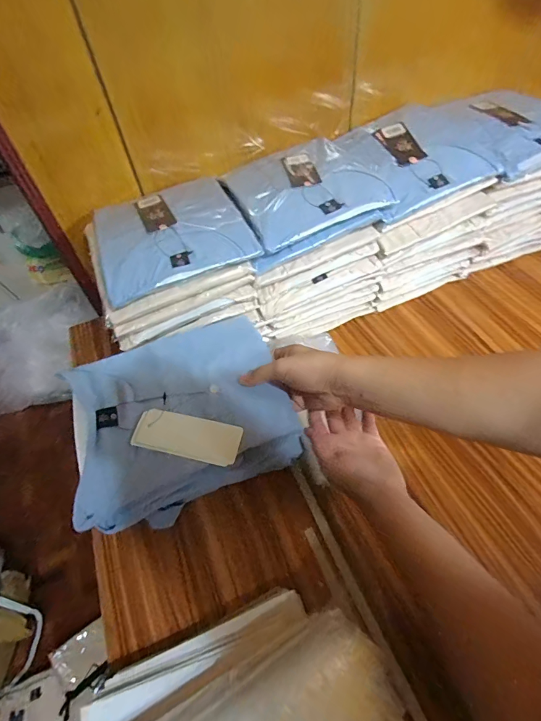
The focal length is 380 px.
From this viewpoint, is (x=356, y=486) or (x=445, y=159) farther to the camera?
(x=445, y=159)

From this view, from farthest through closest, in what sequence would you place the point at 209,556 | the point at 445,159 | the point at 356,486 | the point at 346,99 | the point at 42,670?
1. the point at 42,670
2. the point at 346,99
3. the point at 445,159
4. the point at 209,556
5. the point at 356,486

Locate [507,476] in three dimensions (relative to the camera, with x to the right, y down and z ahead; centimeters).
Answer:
(32.8, 16.0, 52.3)

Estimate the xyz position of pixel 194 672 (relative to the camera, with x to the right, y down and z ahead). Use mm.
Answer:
(-74, 305, 370)

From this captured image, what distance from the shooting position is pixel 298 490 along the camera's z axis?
526 millimetres

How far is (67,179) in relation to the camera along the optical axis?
594mm

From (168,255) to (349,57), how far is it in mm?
479

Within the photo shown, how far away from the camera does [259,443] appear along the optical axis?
1.466 ft

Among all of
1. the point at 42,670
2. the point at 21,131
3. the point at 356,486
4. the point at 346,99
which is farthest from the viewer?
the point at 42,670

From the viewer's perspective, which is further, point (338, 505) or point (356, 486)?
point (338, 505)

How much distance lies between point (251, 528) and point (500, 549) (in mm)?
314

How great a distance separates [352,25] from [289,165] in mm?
246

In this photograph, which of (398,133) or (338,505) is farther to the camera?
(398,133)

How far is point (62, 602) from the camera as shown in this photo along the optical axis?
3.867ft

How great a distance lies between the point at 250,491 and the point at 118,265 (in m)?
0.359

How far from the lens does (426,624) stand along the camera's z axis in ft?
1.374

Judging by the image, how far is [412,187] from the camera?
0.577 metres

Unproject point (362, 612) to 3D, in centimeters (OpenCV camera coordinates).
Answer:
(10.7, 29.4, 44.0)

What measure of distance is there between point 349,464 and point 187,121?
0.616 meters

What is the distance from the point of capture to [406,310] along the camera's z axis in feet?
2.372

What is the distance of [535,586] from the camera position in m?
0.443

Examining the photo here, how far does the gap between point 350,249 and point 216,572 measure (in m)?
0.495

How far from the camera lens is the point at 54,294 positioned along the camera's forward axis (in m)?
1.582
